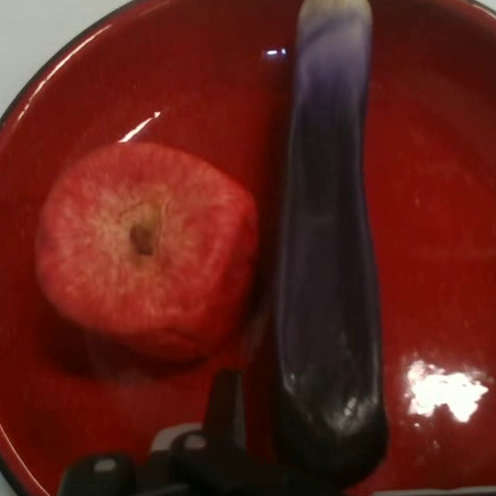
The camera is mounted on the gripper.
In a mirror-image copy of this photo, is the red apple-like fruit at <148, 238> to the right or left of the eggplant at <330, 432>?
right
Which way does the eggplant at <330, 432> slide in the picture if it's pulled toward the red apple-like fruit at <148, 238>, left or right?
left
